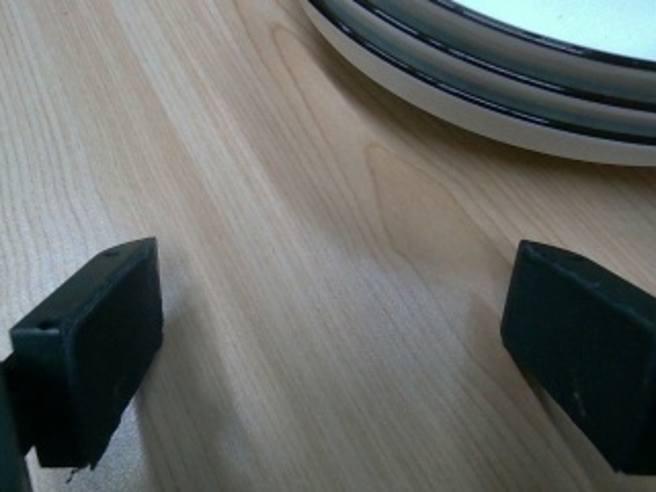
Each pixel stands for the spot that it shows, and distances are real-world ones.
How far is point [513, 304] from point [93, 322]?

About 75 millimetres

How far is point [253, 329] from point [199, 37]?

About 103 millimetres

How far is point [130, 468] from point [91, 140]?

About 89 millimetres

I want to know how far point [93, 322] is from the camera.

About 62 millimetres

